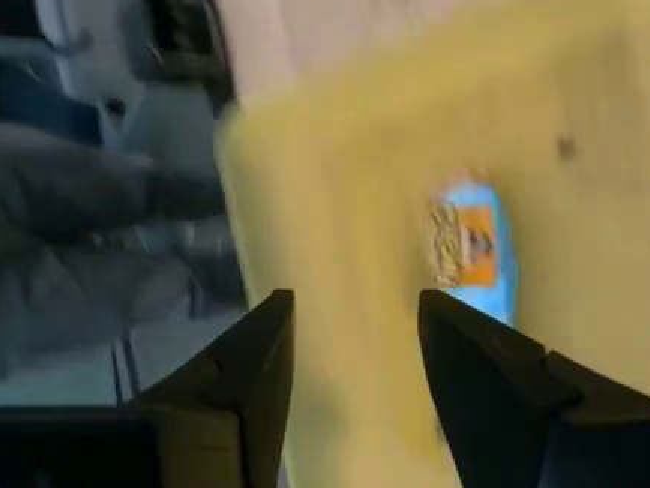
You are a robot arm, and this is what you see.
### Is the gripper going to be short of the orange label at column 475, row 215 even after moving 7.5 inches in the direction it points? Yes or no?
no

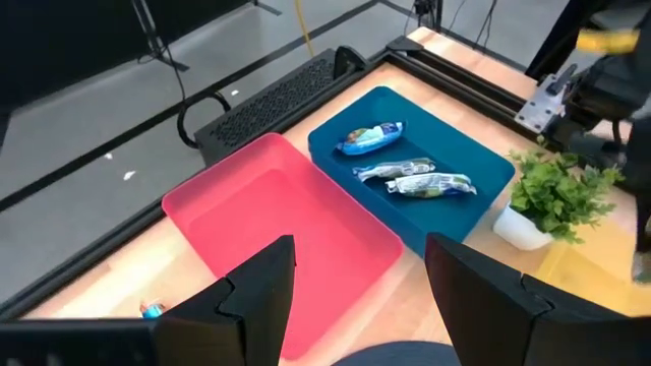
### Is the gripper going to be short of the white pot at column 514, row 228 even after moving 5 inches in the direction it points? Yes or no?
yes

